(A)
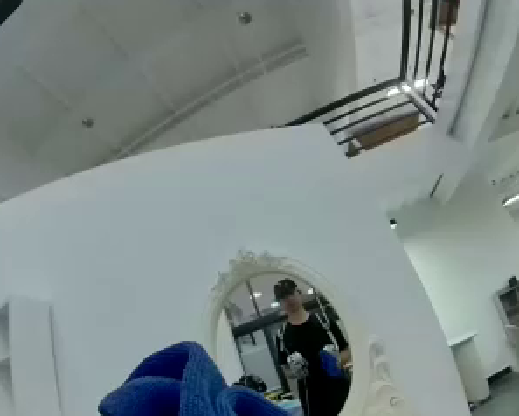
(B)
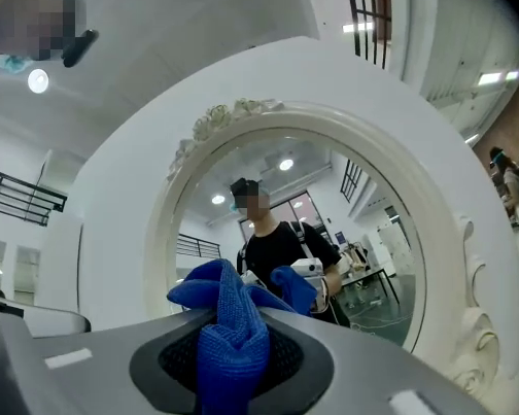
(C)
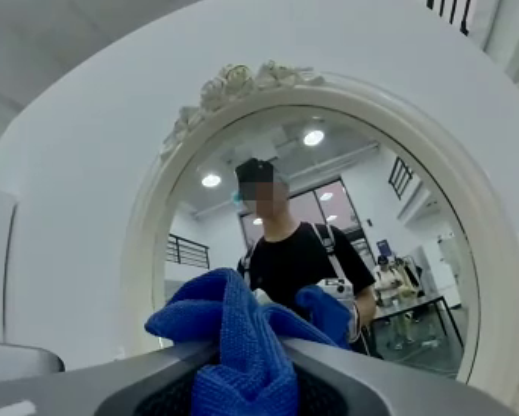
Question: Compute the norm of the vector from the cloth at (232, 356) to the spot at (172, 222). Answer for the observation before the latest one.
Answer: Around 0.343 m

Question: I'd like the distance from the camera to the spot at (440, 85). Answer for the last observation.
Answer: Around 0.297 m

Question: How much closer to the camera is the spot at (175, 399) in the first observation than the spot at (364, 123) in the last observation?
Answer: 0.236 m

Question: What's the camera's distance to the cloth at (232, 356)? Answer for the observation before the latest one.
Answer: Around 0.051 m

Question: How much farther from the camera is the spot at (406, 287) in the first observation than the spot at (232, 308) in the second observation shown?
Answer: 0.692 m

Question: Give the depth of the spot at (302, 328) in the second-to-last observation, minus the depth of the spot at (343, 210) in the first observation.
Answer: -0.883 m

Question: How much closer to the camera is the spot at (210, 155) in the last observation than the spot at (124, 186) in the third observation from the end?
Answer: 0.914 m

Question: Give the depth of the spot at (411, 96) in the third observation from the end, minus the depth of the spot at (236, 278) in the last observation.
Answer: 2.985 m

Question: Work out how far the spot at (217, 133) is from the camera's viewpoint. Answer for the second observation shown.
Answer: Around 0.331 m

